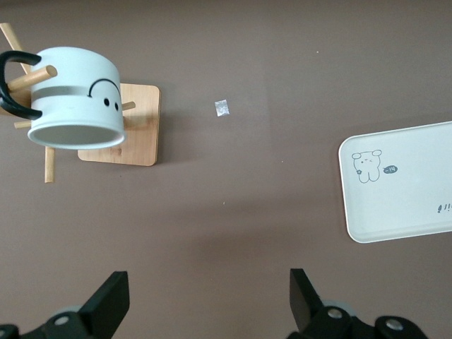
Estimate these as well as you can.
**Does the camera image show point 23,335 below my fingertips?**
Yes.

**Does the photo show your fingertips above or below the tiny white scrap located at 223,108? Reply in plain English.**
The fingertips appear below the tiny white scrap located at 223,108 in the photo.

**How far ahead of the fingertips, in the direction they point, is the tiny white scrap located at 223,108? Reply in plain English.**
Along the tool axis, the tiny white scrap located at 223,108 sits beyond the tool tip by 39.9 centimeters.

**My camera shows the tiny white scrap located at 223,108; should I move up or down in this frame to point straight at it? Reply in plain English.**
For the jaws to point directly at the tiny white scrap located at 223,108, the camera frame direction is up.

